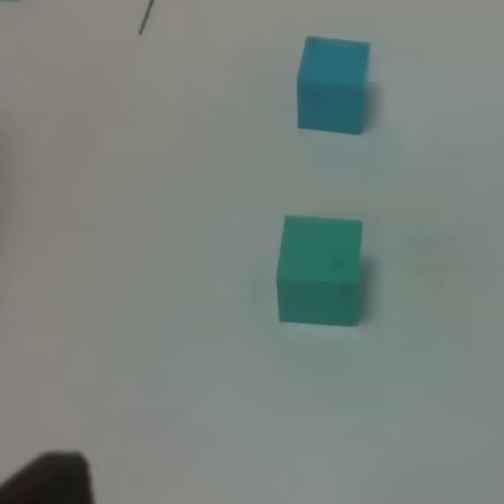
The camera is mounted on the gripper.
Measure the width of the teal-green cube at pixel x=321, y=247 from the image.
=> 1.6 in.
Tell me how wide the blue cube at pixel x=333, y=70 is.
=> 1.6 in.
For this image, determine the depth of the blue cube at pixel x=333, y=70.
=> 19.2 in.
